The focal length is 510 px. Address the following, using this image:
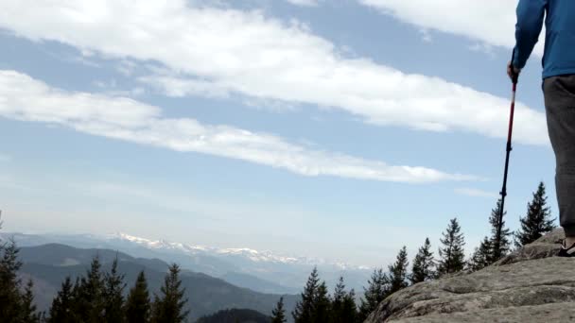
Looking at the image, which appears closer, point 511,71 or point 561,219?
point 561,219

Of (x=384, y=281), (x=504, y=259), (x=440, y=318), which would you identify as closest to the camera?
(x=440, y=318)

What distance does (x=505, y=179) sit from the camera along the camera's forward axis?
326 inches

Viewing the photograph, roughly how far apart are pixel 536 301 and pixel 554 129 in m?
1.78

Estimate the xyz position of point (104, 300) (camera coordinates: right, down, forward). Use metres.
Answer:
(-19.74, 15.05, 54.91)

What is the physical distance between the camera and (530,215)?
57.6 metres

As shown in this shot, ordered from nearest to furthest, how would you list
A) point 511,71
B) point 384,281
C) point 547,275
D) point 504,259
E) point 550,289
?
1. point 550,289
2. point 547,275
3. point 511,71
4. point 504,259
5. point 384,281

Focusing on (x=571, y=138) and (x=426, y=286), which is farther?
(x=426, y=286)

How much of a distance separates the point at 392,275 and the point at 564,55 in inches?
2934

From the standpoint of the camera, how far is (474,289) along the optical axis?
5895mm

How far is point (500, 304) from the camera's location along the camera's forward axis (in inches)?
182

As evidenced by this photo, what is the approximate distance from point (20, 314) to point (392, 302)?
179 feet

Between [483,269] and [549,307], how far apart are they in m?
4.20

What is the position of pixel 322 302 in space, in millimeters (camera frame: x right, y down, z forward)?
(5304, 21147, 76125)

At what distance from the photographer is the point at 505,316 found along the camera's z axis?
3691 millimetres

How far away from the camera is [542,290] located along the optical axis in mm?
4949

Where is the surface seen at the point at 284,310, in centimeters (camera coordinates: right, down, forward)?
(-48, 2175, 7431)

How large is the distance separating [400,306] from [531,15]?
11.9 ft

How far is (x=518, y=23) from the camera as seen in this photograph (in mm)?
5828

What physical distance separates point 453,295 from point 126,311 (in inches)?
2159

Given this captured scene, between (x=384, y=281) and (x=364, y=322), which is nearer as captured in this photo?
(x=364, y=322)

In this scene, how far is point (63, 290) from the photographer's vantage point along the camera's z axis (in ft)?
243

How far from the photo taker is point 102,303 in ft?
175
